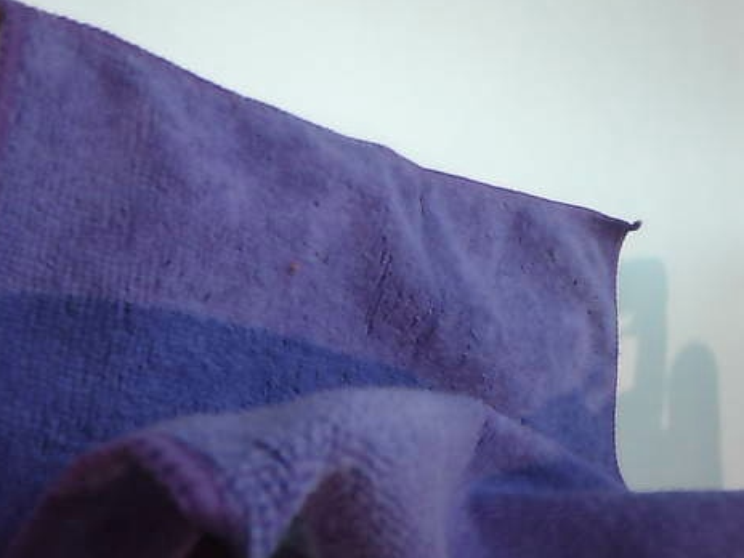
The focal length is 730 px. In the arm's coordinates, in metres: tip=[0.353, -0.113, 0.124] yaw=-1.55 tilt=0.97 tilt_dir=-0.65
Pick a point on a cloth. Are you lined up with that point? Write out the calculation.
Cloth: pixel (249, 356)
Where the gripper would land if lowered vertically: (30, 457)
Offset right in the picture ~ 0.057 m
Offset up in the picture ~ 0.022 m
Picture right, in the arm's axes = (cos(yaw), sin(yaw)) = (cos(-1.55), sin(-1.55)) = (0.021, -1.000)
Picture up, in the arm's axes = (-sin(yaw), cos(yaw)) = (1.000, 0.021)
Move = offset right * picture right + offset up * picture up = 0.057 * (0.021, -1.000) + 0.022 * (1.000, 0.021) = (0.023, -0.057) m
Target = tip + move = (0.353, -0.113) + (0.023, -0.057) = (0.376, -0.170) m
Distance to move = sqrt(0.023**2 + (-0.057)**2) = 0.061 m
Lined up (within 0.02 m)? 0.061 >= 0.02, so no
